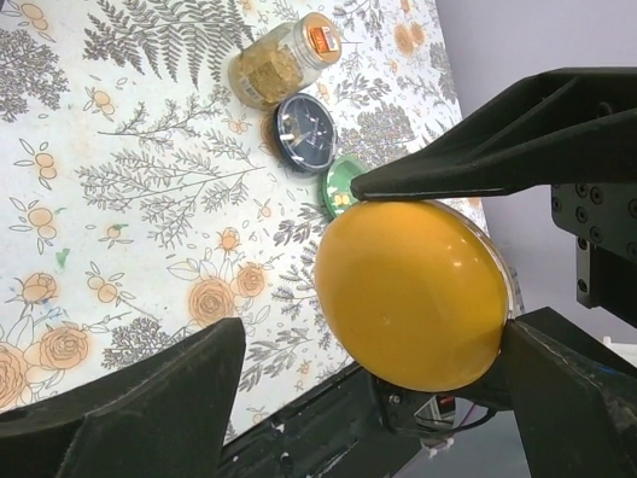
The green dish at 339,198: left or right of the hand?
Should be left.

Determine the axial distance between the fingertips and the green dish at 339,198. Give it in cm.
I'd say 28.4 centimetres.

